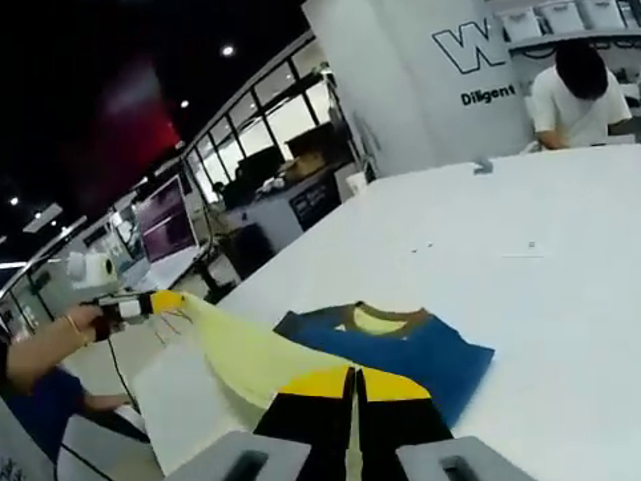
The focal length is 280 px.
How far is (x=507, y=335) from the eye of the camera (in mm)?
265

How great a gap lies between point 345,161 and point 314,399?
2.76 meters

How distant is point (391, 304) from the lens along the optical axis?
428 millimetres

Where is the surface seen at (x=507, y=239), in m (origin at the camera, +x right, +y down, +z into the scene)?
(0.331, -0.001, 0.424)

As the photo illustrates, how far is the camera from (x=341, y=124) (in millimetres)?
2589

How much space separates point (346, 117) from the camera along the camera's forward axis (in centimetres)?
249.1

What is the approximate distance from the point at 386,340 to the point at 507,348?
0.16 meters

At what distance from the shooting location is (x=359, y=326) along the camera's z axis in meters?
0.41

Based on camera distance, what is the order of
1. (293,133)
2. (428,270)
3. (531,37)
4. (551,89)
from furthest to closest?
1. (293,133)
2. (531,37)
3. (551,89)
4. (428,270)

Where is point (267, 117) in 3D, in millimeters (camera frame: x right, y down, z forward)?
(-909, -2046, 4348)

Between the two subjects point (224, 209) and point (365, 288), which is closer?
point (365, 288)

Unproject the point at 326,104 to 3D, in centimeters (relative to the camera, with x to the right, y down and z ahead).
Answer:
(5.3, -187.9, 357.2)

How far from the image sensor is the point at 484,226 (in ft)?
1.64

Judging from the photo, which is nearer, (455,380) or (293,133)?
(455,380)

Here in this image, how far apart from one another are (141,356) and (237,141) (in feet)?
16.81

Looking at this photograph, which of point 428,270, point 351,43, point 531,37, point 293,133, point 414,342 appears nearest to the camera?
point 414,342

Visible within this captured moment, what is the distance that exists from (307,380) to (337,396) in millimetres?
14

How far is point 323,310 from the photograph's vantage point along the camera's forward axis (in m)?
0.49

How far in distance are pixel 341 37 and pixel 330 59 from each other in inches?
10.32

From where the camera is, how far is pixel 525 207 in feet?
1.57

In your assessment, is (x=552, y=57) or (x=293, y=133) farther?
(x=293, y=133)

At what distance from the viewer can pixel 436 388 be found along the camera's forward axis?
241mm

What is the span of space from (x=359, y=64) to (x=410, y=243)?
2.42m
